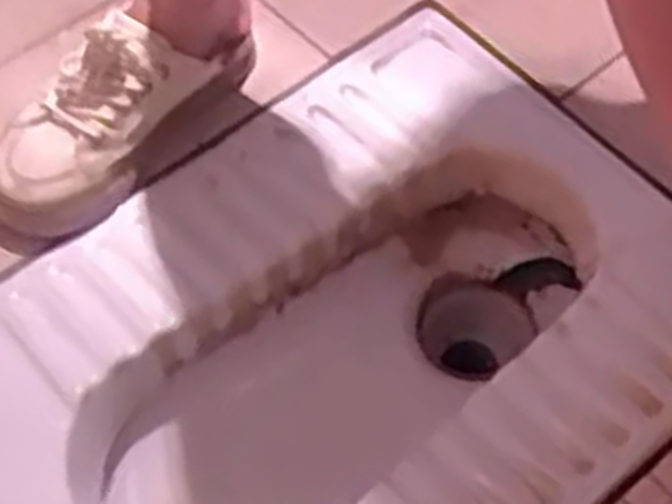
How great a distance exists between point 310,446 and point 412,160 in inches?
8.84

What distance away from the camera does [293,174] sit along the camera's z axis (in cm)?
89.9

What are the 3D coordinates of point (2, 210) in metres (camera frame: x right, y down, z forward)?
(-0.220, -0.027, 0.841)

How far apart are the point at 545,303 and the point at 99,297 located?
13.70 inches

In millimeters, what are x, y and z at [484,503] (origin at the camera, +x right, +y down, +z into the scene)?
(90, 153, 739)

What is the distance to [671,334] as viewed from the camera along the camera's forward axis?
799 millimetres

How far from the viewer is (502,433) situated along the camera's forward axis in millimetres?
763

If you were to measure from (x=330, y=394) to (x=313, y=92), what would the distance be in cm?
22.6

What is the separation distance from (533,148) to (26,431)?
1.319 feet

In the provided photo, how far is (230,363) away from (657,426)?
309 millimetres

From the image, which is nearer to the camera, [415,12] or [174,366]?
[174,366]

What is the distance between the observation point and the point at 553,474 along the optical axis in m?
0.751

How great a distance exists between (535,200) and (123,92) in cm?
30.9

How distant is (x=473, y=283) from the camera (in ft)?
3.209

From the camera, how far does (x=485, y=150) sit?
90.8 centimetres

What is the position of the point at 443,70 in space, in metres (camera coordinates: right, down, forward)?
(0.082, -0.137, 0.935)

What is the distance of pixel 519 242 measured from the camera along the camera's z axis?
0.956m

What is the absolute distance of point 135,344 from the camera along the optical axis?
815 mm

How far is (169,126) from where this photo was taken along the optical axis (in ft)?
2.851
